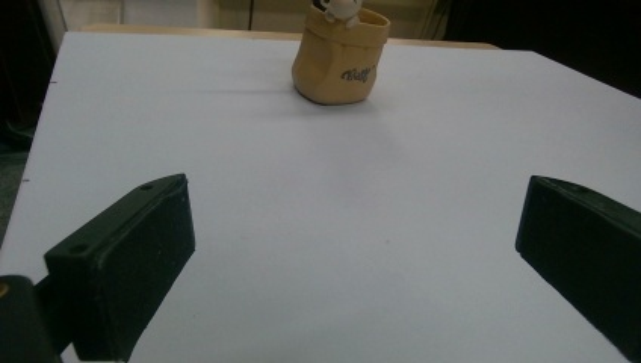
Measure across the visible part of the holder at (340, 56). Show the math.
Physical size ≈ 7.5 cm
Opposite edges: (301, 41), (378, 62)
Size in pixels = sqrt((378 - 301)^2 + (62 - 41)^2) = 80 px
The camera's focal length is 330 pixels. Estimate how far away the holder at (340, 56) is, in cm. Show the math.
Depth = focal length * physical size / size in pixels = 330 * 7.5 / 80 = 30.9 cm
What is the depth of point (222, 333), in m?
0.138
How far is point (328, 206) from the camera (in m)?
0.211
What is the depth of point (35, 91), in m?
1.203
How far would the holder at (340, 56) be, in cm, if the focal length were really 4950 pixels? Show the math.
Depth = focal length * physical size / size in pixels = 4950 * 7.5 / 80 = 464.1 cm
